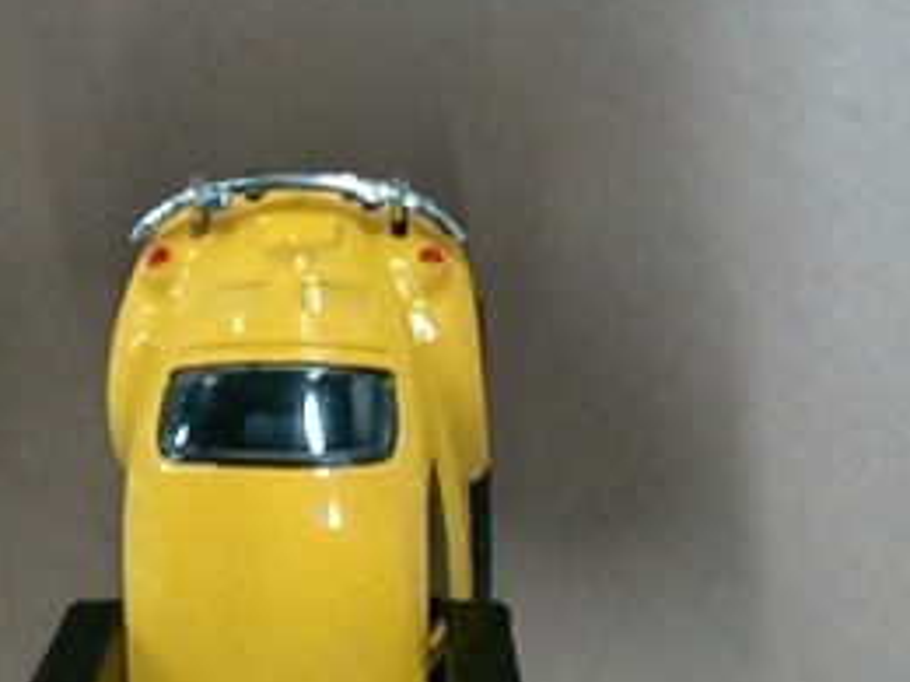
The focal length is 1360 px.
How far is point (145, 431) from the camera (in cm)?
15.0
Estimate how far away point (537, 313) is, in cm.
17.7
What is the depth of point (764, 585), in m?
0.178
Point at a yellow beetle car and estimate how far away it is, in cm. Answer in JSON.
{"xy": [299, 431], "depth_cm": 14.6}
